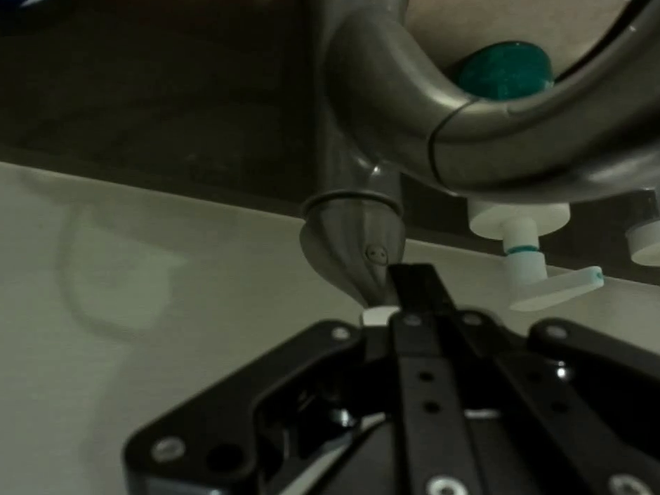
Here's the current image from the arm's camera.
From the lens, the surface at (x=34, y=105) is about 28.7cm away.
Comparing the faucet handle @ (x=353, y=238) with the smooth spout @ (x=522, y=153), the object at greater depth is the faucet handle.
Of the surface at (x=283, y=67) and the surface at (x=411, y=47), the camera is farther from the surface at (x=283, y=67).
